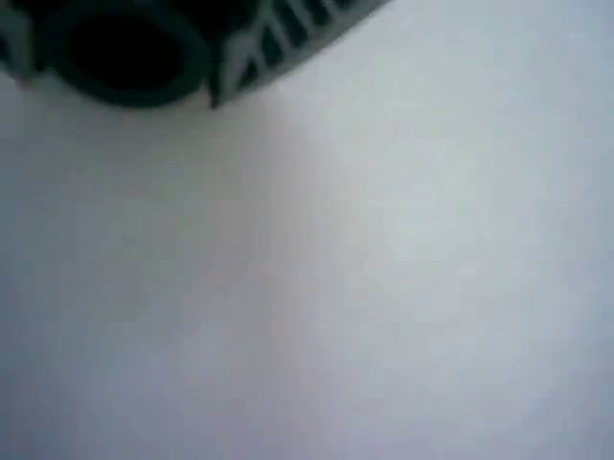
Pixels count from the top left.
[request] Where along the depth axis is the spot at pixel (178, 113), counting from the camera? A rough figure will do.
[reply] 127 mm
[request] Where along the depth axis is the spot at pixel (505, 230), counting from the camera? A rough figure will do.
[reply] 143 mm
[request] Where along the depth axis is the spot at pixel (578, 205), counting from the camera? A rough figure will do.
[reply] 140 mm
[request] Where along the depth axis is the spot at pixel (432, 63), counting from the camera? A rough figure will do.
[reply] 125 mm
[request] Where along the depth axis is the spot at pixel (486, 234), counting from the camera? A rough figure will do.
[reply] 144 mm
